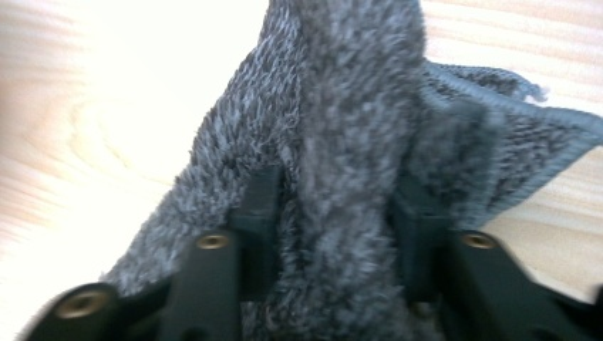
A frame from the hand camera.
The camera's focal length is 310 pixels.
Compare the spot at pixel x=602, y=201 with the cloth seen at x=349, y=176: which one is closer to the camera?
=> the cloth seen at x=349, y=176
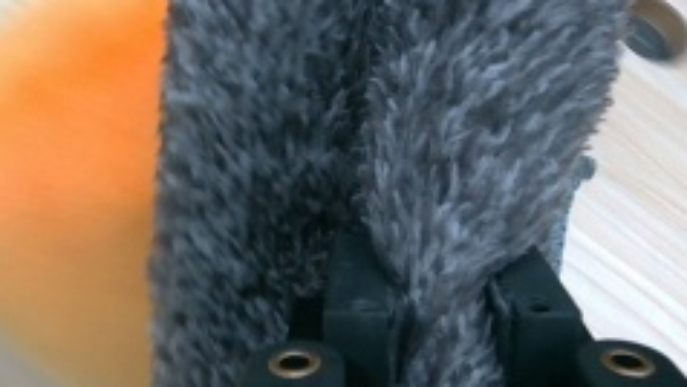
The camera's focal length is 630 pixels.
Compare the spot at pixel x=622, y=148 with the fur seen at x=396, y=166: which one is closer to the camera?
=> the fur seen at x=396, y=166
